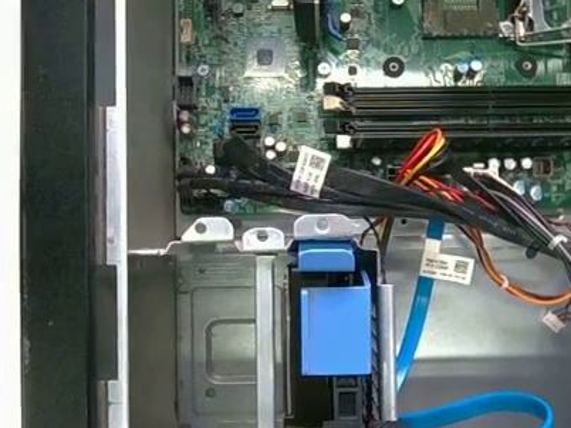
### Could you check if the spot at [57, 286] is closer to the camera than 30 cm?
Yes.

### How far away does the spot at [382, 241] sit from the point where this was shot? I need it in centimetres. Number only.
25.9

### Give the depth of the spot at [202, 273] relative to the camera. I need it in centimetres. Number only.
32.4

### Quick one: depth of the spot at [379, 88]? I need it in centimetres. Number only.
30.4

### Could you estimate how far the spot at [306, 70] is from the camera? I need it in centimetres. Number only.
31.4

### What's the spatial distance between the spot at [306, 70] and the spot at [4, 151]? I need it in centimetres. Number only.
18.1

